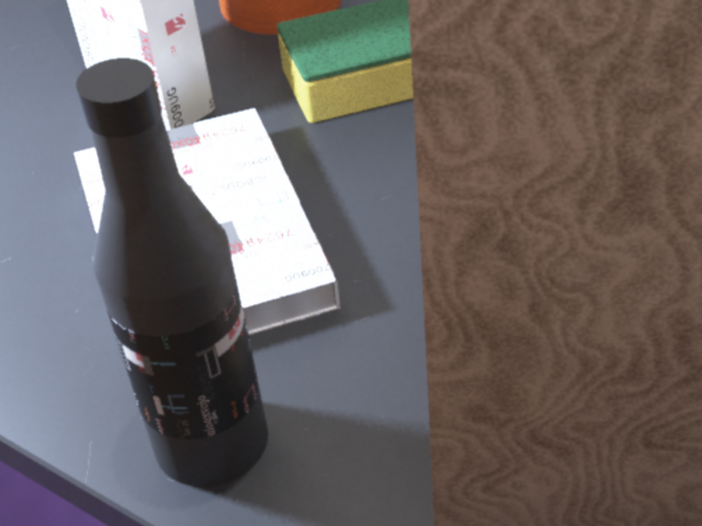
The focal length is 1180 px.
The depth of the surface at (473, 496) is 0.55 m.
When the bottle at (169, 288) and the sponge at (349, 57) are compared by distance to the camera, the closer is the bottle.
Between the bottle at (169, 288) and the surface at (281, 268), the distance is 0.18 m.
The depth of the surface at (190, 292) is 0.52 m.
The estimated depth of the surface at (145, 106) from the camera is 0.47 m.
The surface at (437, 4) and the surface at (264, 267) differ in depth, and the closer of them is the surface at (437, 4).
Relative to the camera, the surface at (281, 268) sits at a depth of 0.69 m.
